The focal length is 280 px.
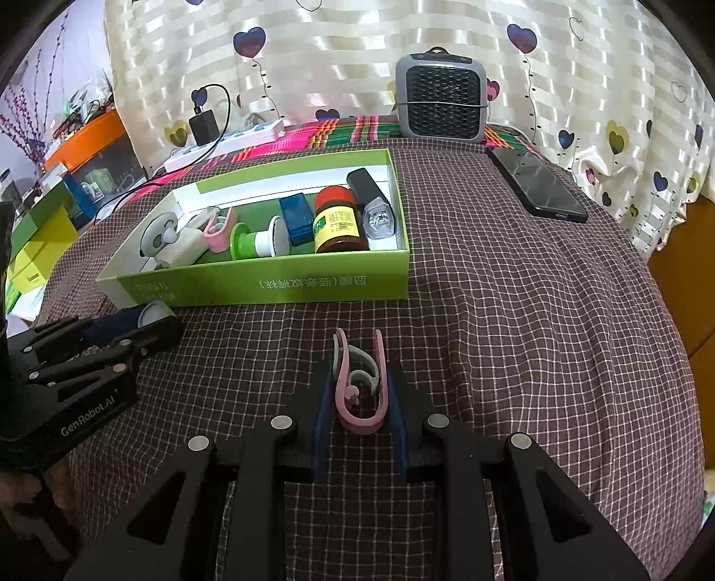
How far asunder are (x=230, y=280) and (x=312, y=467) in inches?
4.43

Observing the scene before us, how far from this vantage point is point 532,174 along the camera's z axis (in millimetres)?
235

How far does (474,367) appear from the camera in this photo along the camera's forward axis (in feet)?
0.40

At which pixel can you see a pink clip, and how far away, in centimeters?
[360,385], 12.0 centimeters

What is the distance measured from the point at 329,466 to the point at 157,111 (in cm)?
72.4

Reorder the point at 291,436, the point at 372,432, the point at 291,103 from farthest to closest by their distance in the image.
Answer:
1. the point at 291,103
2. the point at 372,432
3. the point at 291,436

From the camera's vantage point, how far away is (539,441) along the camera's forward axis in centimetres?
9.2

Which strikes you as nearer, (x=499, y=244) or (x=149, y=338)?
(x=149, y=338)

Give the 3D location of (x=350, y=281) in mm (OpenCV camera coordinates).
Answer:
(-3, -9, 141)

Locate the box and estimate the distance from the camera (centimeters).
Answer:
(268, 282), 14.3 centimeters

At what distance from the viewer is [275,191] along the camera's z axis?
248 mm

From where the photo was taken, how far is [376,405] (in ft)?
0.38

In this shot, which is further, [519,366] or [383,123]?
[383,123]

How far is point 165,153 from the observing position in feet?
1.56

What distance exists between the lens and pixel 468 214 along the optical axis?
20.5 centimetres

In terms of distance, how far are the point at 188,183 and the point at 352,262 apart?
1.097ft

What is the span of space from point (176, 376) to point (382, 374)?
0.12 metres

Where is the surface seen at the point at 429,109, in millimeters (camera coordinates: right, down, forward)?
(91, -236, 272)

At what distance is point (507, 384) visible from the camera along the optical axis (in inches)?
4.39
